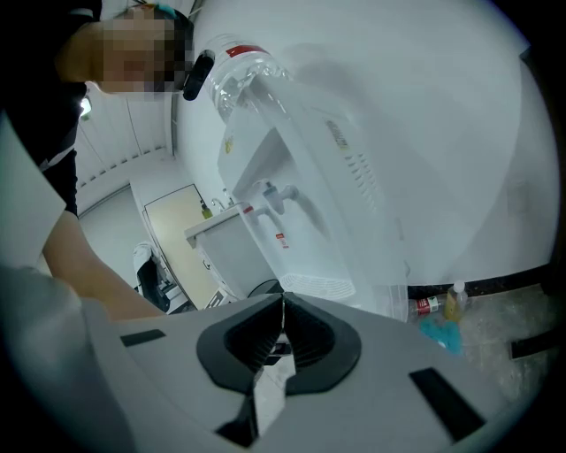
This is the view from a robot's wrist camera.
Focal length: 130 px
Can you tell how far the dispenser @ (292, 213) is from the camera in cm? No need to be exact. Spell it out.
Twenty-six centimetres.
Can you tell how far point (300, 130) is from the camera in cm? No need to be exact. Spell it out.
Fourteen centimetres.
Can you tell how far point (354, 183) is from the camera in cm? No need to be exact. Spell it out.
Twenty centimetres.
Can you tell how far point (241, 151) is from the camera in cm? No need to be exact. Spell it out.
Twenty-three centimetres.
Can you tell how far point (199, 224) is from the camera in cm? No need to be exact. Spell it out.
Sixty-five centimetres.
